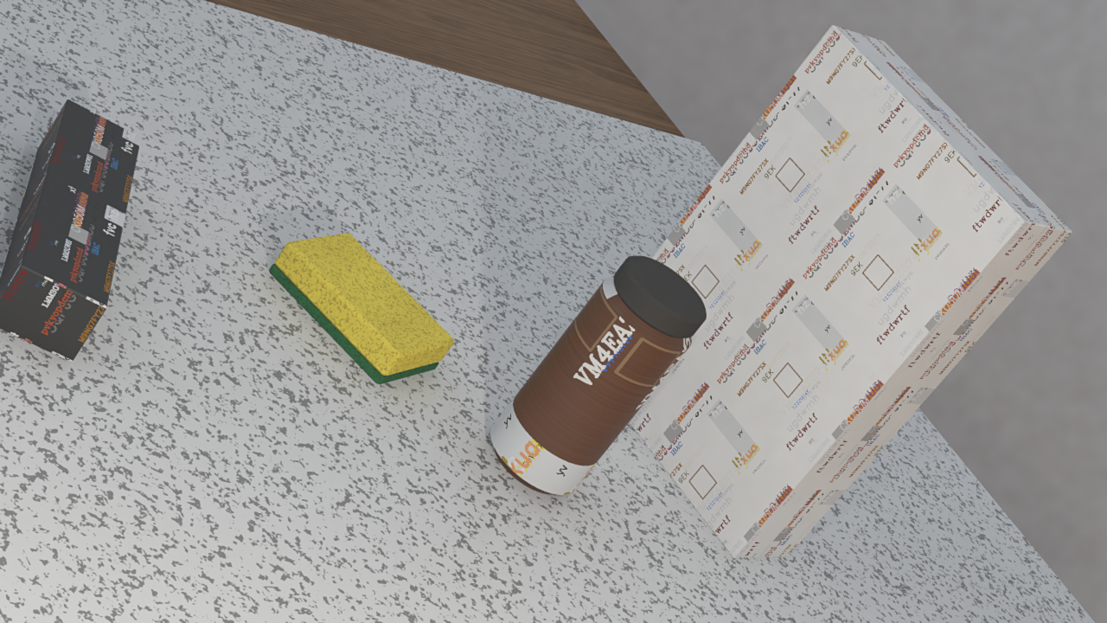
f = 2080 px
Is it the case that the jar at (598, 375) is closer to the camera than the point at (1067, 92)?
A) No
B) Yes
=> B
distance from the box at (68, 232) to the sponge at (361, 306)?
A) 12 cm
B) 21 cm
=> B
Estimate how far the jar at (598, 375) lies from the point at (590, 431) in the physical scene.
A) 11 cm
B) 4 cm
C) 6 cm
=> B
The point at (60, 294) to the point at (169, 308), how far?
A) 7 cm
B) 12 cm
C) 19 cm
=> B
How far away does the sponge at (361, 306) sit from the point where this was shot?
A) 44 cm
B) 26 cm
C) 120 cm
D) 72 cm
=> C
